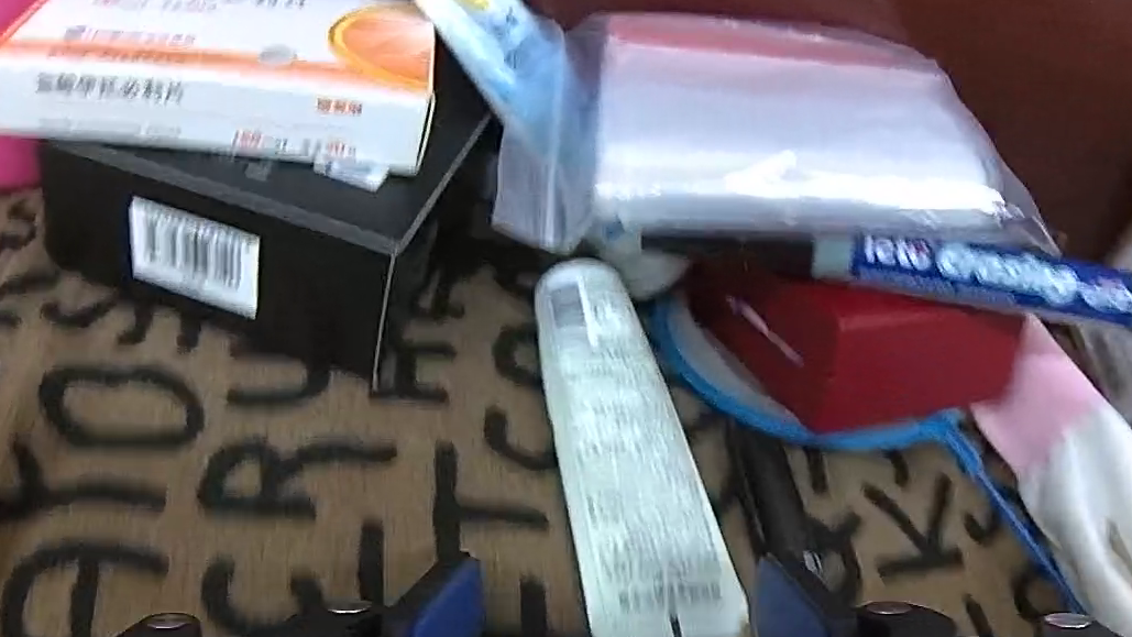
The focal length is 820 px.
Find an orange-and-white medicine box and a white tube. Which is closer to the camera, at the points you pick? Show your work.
Orange-and-white medicine box: at (207, 79), depth ≈ 15.6 cm
White tube: at (630, 463), depth ≈ 18.8 cm
Compare the depths: 15.6 < 18.8
Answer: orange-and-white medicine box
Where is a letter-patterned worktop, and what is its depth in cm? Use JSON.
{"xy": [76, 463], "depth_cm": 15.0}
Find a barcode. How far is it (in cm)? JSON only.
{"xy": [240, 255], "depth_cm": 17.1}
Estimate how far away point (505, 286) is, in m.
0.232
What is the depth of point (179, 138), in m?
0.161
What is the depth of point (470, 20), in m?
0.203
